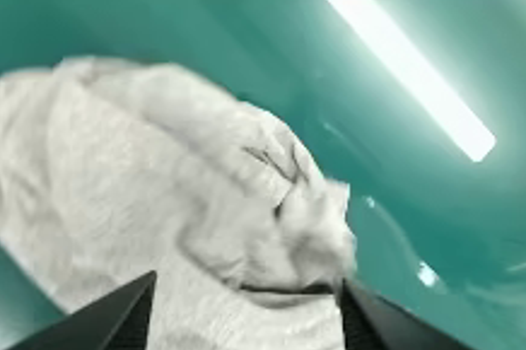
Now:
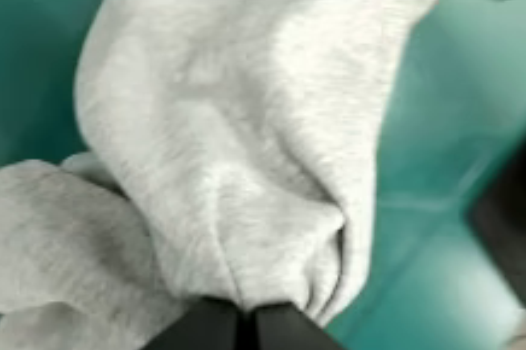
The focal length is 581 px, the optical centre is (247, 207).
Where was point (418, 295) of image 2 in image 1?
out of view
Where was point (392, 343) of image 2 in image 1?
out of view
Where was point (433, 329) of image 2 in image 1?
out of view
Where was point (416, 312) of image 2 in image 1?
out of view
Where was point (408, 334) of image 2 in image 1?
out of view
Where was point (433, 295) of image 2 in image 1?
out of view
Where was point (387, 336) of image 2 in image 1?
out of view
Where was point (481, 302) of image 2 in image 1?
out of view
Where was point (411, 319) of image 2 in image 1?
out of view
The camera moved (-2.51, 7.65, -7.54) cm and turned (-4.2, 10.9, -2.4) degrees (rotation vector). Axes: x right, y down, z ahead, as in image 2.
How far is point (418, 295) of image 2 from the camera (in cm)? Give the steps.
In image 1: out of view, so can't triangulate
Estimated depth ≈ 61.6 cm
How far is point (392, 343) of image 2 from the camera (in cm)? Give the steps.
In image 1: out of view, so can't triangulate
Estimated depth ≈ 59.4 cm
